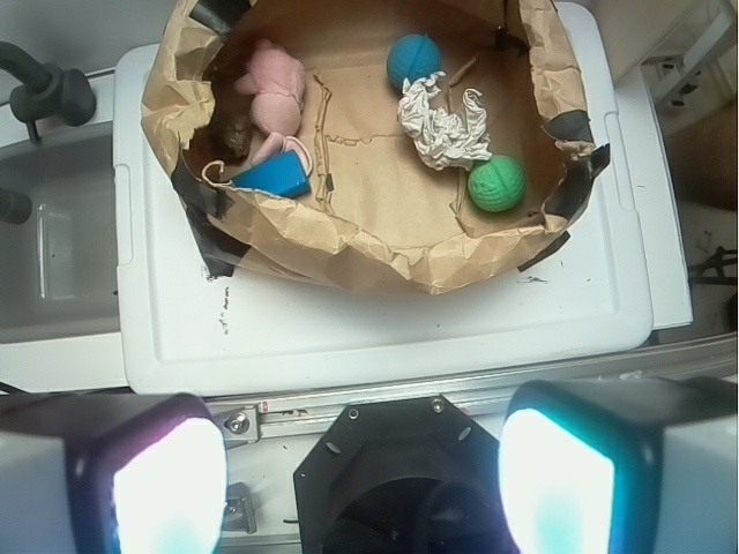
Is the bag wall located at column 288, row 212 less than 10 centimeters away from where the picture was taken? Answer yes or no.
no
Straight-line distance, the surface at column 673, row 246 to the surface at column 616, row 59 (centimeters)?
15.0 centimeters
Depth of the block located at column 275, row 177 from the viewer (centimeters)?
26.3 centimeters
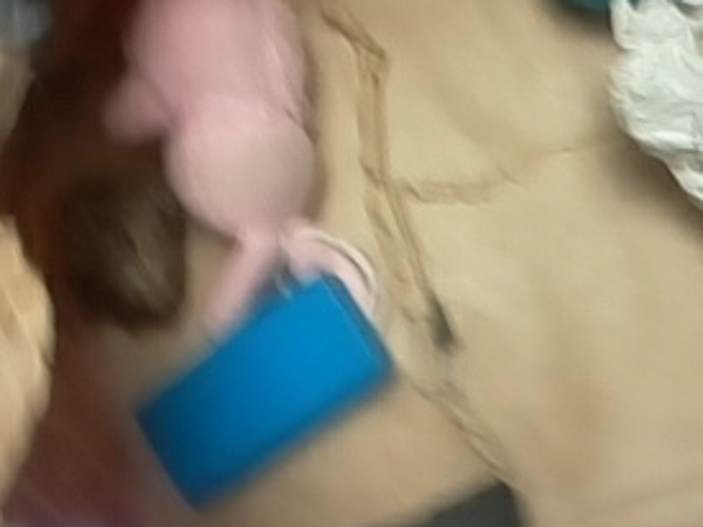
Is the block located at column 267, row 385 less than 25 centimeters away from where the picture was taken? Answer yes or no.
yes
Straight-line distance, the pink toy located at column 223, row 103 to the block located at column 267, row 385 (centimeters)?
6.5 centimeters
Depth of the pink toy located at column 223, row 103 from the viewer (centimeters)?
19.3 centimeters
